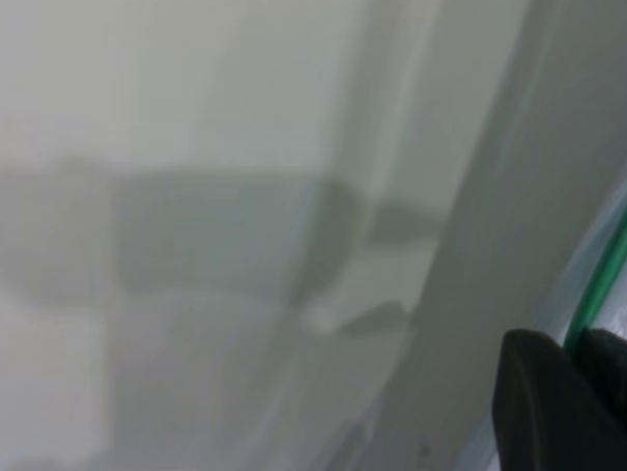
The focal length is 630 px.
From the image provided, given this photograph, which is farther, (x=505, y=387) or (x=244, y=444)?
(x=244, y=444)

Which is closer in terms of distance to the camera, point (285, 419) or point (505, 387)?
point (505, 387)

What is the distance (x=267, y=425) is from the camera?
0.545 ft

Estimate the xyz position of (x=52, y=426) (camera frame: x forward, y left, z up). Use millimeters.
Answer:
(154, 63, -46)

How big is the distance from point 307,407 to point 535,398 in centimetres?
8.0

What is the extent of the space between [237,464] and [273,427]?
0.49 inches

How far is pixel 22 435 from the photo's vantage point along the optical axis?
152mm

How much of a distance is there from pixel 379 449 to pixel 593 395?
0.08m

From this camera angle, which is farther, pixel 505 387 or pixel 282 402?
pixel 282 402

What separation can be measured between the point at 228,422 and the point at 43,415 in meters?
0.04

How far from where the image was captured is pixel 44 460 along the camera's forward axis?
0.504ft

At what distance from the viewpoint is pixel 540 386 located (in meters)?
0.10

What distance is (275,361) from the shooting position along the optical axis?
0.17m

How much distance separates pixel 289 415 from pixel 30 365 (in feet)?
0.21

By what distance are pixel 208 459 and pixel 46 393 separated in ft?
0.14

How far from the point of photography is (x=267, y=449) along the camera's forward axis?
166 mm

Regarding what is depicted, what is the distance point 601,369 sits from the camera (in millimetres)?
110

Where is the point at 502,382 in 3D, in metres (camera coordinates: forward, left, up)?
(0.124, -0.036, -0.028)

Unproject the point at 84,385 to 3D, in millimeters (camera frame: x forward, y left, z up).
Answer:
(156, 56, -37)

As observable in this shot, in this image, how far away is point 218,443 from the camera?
16.3cm

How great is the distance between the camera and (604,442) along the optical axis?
90mm
